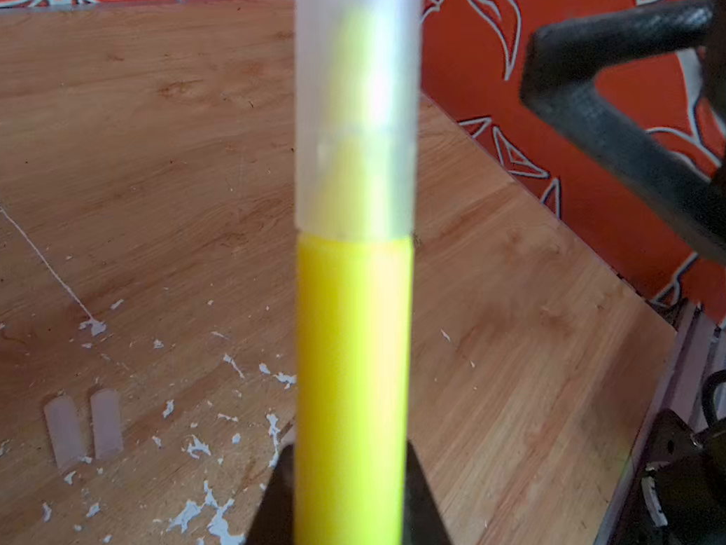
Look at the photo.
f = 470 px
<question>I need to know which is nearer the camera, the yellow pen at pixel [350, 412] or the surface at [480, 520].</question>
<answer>the yellow pen at pixel [350, 412]</answer>
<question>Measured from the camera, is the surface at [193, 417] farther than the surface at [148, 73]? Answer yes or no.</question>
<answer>no</answer>
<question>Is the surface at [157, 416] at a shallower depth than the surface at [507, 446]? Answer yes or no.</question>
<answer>yes</answer>
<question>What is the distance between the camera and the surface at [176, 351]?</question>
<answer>~35.3 cm</answer>
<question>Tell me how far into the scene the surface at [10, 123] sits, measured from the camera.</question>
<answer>~39.1 cm</answer>
